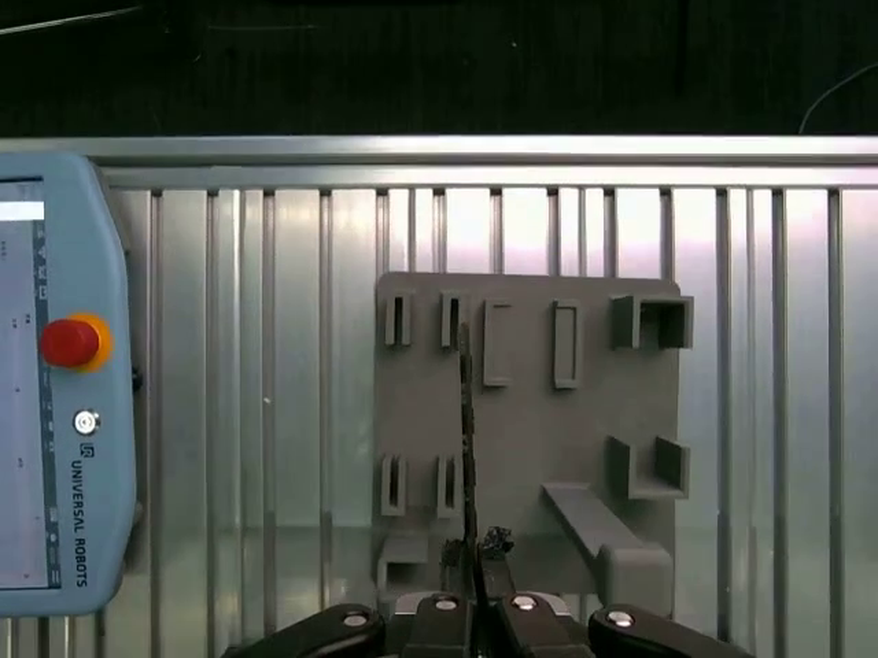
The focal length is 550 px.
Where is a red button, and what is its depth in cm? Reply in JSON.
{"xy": [70, 340], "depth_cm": 31.5}
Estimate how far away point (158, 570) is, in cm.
37.7
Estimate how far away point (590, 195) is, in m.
0.379
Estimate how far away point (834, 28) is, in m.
1.176
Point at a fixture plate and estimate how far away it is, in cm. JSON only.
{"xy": [537, 411], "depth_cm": 37.0}
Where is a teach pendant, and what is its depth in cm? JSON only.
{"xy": [55, 481], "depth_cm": 34.0}
